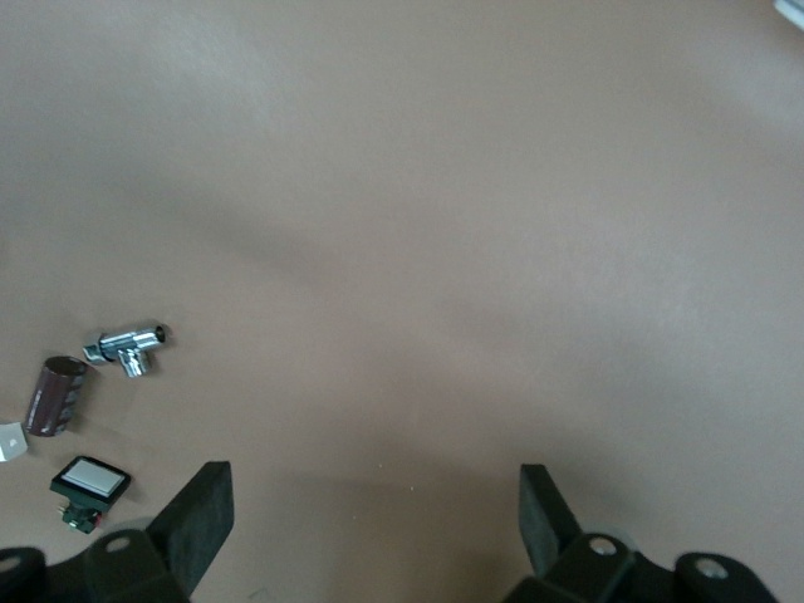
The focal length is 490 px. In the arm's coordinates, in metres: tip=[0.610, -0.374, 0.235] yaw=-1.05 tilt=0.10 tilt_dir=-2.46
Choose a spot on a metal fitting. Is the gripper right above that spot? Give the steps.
Metal fitting: pixel (130, 346)
Spot straight below the gripper: (388, 327)
Error right in the image ≈ -0.205 m
Error up in the image ≈ -0.006 m
Image right, in the arm's axes = (cos(yaw), sin(yaw)) = (cos(-1.05), sin(-1.05)) = (0.498, -0.867)
Image up, in the arm's axes = (-sin(yaw), cos(yaw)) = (0.867, 0.498)
Move = error right * image right + error up * image up = -0.205 * (0.498, -0.867) + (-0.006) * (0.867, 0.498) = (-0.107, 0.175) m
Target = tip + move = (0.610, -0.374) + (-0.107, 0.175) = (0.503, -0.199) m
Length of the move = sqrt((-0.107)^2 + 0.175^2) = 0.205 m
Lined up (within 0.02 m)? 0.205 >= 0.02, so no
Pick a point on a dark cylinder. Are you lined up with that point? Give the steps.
Dark cylinder: pixel (63, 376)
Spot straight below the gripper: (388, 327)
Error right in the image ≈ -0.260 m
Error up in the image ≈ -0.029 m
Image right, in the arm's axes = (cos(yaw), sin(yaw)) = (cos(-1.05), sin(-1.05)) = (0.498, -0.867)
Image up, in the arm's axes = (-sin(yaw), cos(yaw)) = (0.867, 0.498)
Move = error right * image right + error up * image up = -0.260 * (0.498, -0.867) + (-0.029) * (0.867, 0.498) = (-0.155, 0.211) m
Target = tip + move = (0.610, -0.374) + (-0.155, 0.211) = (0.455, -0.163) m
Length of the move = sqrt((-0.155)^2 + 0.211^2) = 0.262 m
Lined up (within 0.02 m)? 0.262 >= 0.02, so no
